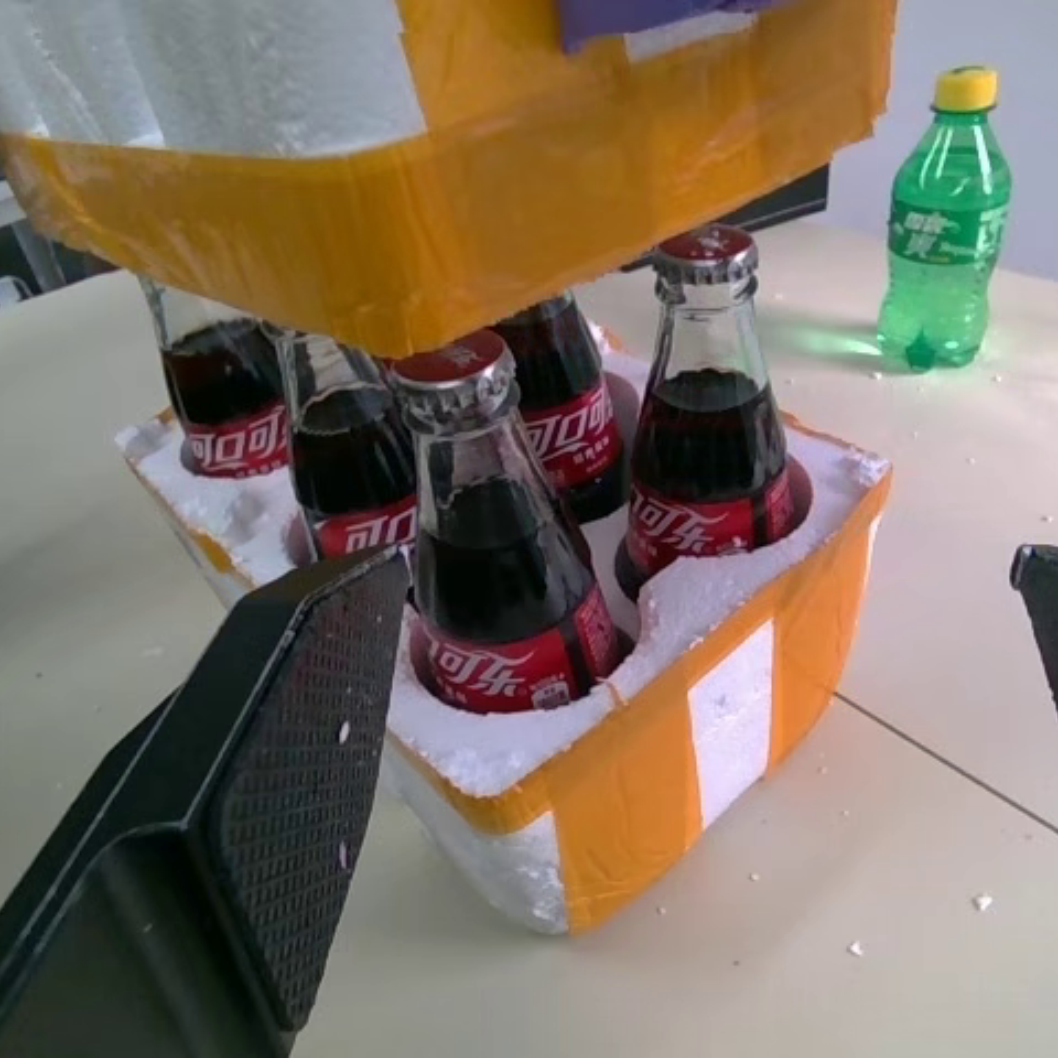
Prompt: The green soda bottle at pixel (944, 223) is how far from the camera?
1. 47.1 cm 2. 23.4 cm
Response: 1. 47.1 cm

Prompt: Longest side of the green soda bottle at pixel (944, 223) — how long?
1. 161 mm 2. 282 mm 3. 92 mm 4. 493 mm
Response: 1. 161 mm

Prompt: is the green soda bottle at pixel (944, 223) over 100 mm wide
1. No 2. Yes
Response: 1. No

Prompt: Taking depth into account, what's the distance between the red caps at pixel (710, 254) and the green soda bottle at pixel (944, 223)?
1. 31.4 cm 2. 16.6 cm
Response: 1. 31.4 cm

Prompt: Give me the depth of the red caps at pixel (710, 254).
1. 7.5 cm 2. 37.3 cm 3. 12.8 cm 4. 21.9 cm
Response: 4. 21.9 cm

